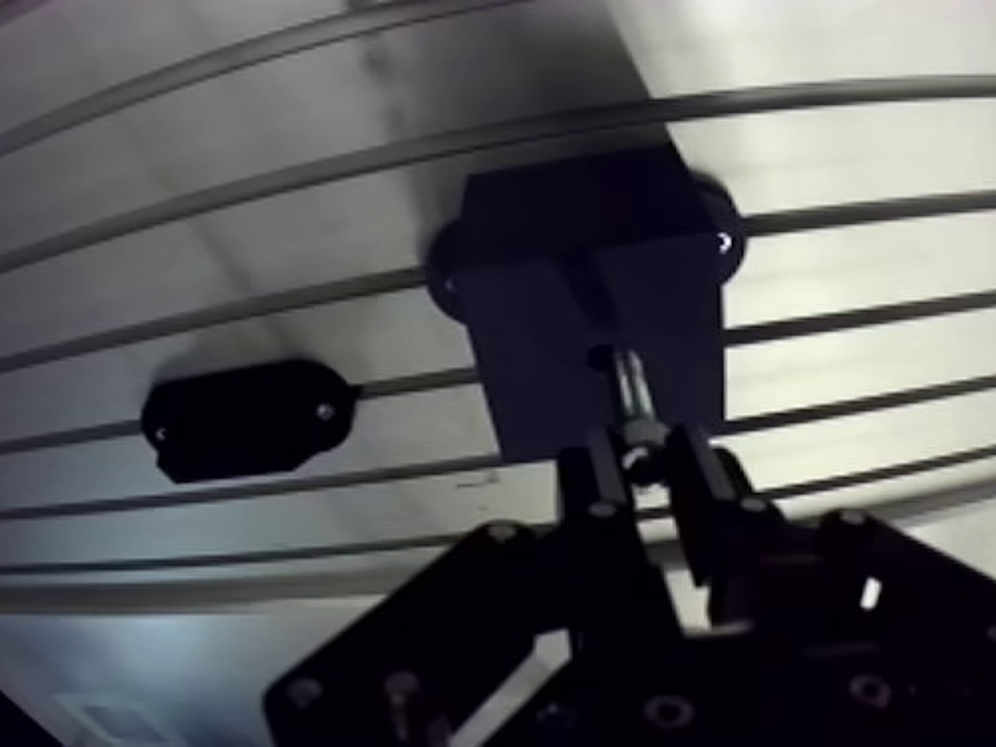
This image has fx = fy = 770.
The span of the block from edge to edge is 0.045 metres.
